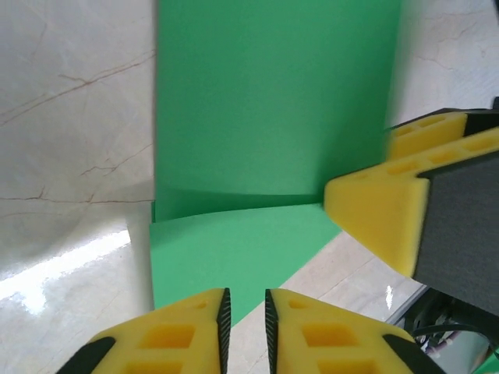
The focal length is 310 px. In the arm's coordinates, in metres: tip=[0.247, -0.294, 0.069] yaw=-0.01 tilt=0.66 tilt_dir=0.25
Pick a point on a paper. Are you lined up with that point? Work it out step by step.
Paper: pixel (273, 117)
Where the gripper would land if lowered vertically: (178, 245)
Gap right in the picture ≈ 0.041 m
Gap up in the picture ≈ 0.051 m
Picture right, in the arm's axes = (cos(yaw), sin(yaw)) = (cos(-0.01), sin(-0.01)) = (1.000, -0.010)
Picture up, in the arm's axes = (-sin(yaw), cos(yaw)) = (0.010, 1.000)
Move = gap right × picture right + gap up × picture up = 0.041 × (1.000, -0.010) + 0.051 × (0.010, 1.000) = (0.042, 0.051) m
New position = tip + move = (0.247, -0.294) + (0.042, 0.051) = (0.289, -0.243) m
Distance to move = √(0.042² + 0.051²) = 0.066 m
Lined up (within 0.02 m)? 0.066 ≥ 0.02, so no
